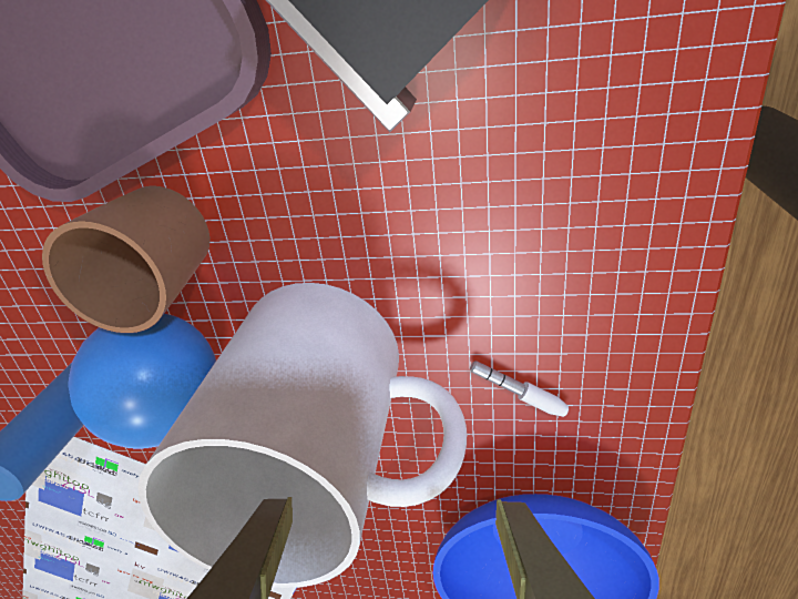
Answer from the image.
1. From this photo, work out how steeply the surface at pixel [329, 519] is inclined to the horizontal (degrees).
90°.
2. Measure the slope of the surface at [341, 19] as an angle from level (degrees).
0°.
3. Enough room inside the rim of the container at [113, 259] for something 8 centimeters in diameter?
No.
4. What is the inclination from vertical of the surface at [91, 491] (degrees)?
90°.
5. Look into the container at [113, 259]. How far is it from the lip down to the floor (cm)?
5 centimeters.
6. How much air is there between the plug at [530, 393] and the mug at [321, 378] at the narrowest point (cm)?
2 centimeters.
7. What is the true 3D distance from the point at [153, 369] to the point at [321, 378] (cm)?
8 centimeters.
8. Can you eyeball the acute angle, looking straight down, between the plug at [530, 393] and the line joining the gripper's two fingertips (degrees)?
25°.
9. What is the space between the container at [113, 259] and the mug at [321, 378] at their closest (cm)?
3 centimeters.
